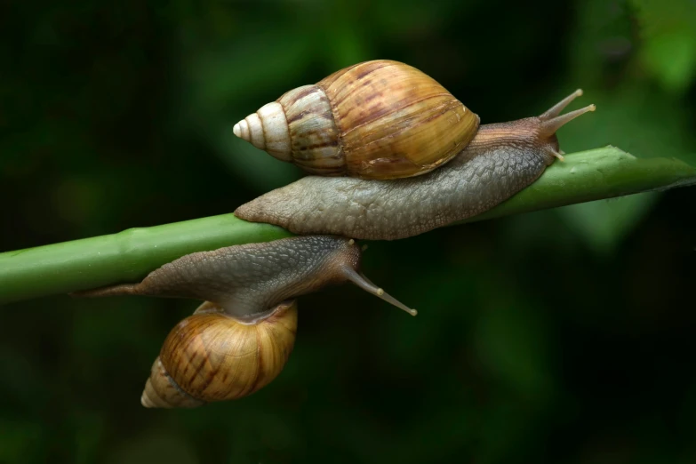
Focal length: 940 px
range to the point at (x=385, y=88): 8.7 inches.
the lower snail at (x=239, y=313) distance from viewpoint: 9.5 inches.
closer to viewer the striped shell at (x=364, y=124) vs the point at (x=149, y=168): The striped shell at (x=364, y=124).
deeper of the point at (x=60, y=210) and the point at (x=394, y=122): The point at (x=60, y=210).
d(the lower snail at (x=239, y=313), the point at (x=149, y=168)): 2.9 inches.
straight-line distance the striped shell at (x=364, y=124) to the point at (x=385, y=88): 0.4 inches.
